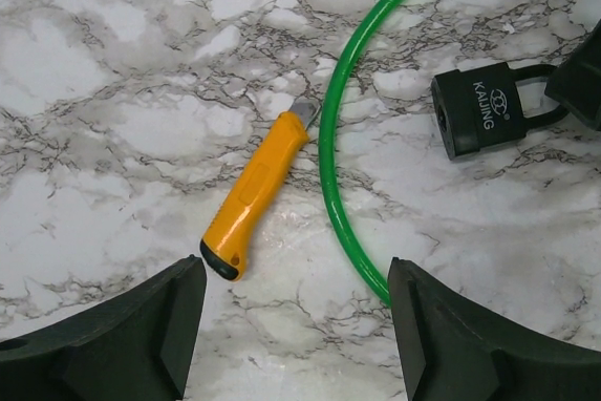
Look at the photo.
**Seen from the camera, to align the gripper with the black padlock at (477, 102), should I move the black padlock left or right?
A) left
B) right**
A

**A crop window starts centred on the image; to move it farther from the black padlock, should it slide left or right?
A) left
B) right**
A

